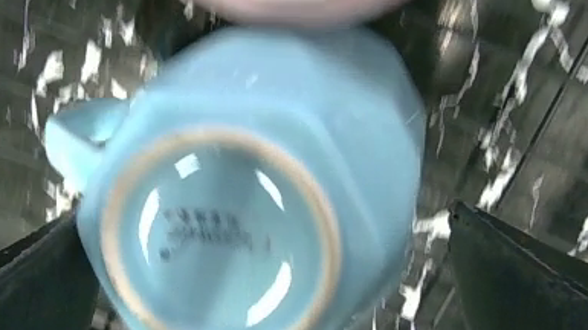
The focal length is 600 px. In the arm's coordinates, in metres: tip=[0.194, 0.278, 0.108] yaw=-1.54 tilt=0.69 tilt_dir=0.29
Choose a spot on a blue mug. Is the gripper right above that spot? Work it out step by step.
Blue mug: at (248, 188)
Going straight down, the gripper lands at: (275, 218)
Error right in the image ≈ 0.004 m
Error up in the image ≈ 0.019 m
Image right, in the arm's axes = (cos(yaw), sin(yaw)) = (cos(-1.54), sin(-1.54)) = (0.031, -1.000)
Image up, in the arm's axes = (-sin(yaw), cos(yaw)) = (1.000, 0.031)
Move = error right · image right + error up · image up = 0.004 · (0.031, -1.000) + 0.019 · (1.000, 0.031) = (0.019, -0.003) m
Goal = tip + move = (0.194, 0.278) + (0.019, -0.003) = (0.213, 0.275) m
Length of the move = √(0.019² + (-0.003)²) = 0.019 m
Lined up (within 0.02 m)? 0.019 < 0.02, so yes
